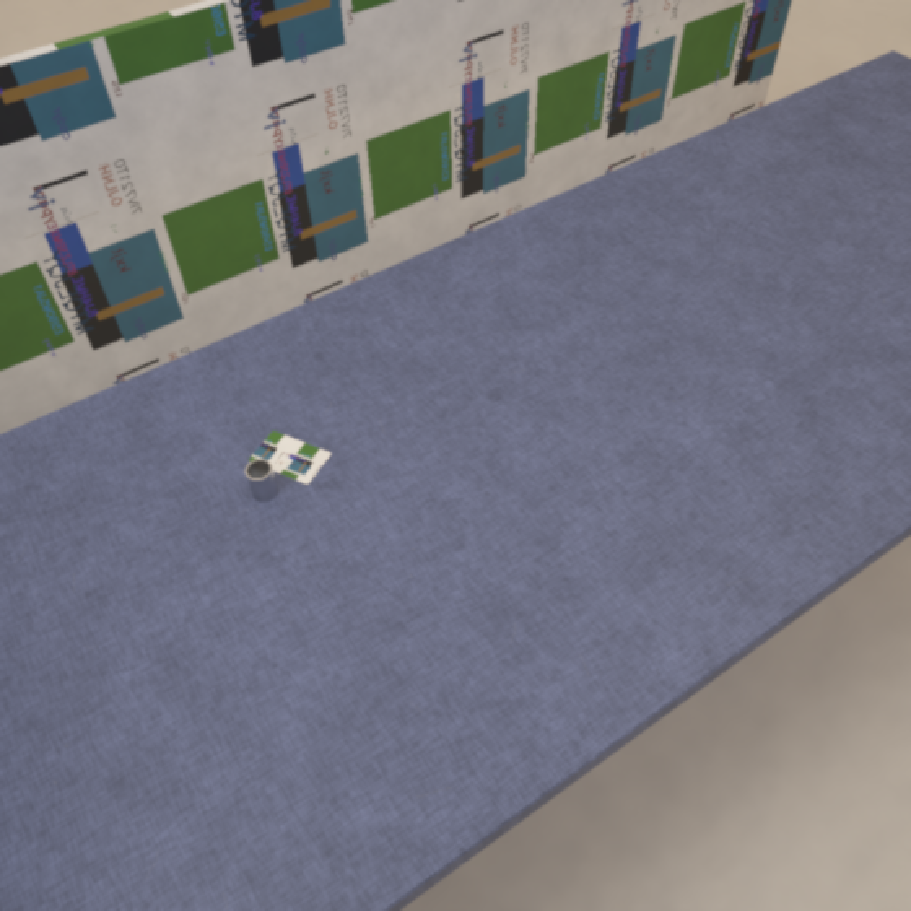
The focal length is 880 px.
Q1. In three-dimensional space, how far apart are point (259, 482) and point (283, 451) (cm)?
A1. 8.5cm.

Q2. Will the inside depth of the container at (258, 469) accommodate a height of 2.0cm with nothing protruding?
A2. Yep.

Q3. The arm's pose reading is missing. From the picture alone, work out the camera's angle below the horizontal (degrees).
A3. 50 deg.

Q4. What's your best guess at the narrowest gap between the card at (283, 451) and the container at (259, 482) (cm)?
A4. 1.4cm.

